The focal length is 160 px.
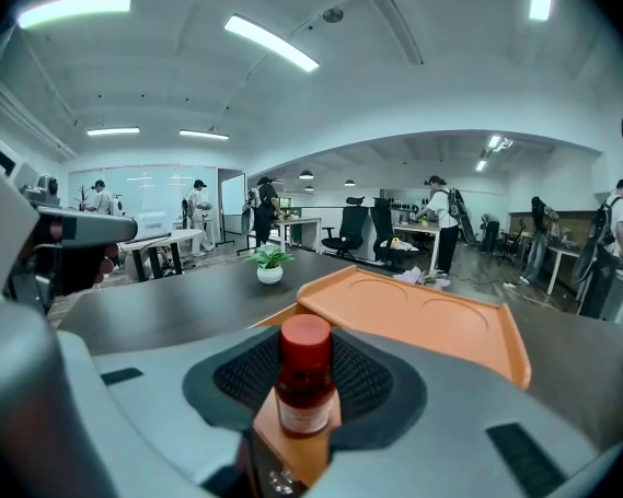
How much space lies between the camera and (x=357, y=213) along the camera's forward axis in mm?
2583

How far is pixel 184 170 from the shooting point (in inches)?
149.83

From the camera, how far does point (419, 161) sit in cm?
421.3

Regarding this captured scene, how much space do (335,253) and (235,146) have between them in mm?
4754

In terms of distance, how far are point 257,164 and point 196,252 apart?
3.166 metres

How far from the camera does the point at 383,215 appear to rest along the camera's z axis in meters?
2.306

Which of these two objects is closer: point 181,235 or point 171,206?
point 181,235

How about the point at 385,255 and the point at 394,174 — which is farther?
the point at 394,174

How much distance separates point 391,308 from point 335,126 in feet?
11.592

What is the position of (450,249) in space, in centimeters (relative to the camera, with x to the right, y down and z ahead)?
(226.5, 0.3, 224.4)

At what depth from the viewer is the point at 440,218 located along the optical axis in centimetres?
224.5

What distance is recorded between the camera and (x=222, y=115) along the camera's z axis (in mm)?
3411

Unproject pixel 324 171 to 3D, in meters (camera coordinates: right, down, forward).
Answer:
(0.490, -2.878, 5.776)

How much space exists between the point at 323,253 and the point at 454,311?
3264mm

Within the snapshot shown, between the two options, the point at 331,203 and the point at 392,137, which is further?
the point at 331,203

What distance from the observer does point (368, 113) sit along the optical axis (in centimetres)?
225.9

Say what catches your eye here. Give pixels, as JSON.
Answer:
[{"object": "small bottle", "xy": [306, 392]}]

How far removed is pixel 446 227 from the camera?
2.198 meters
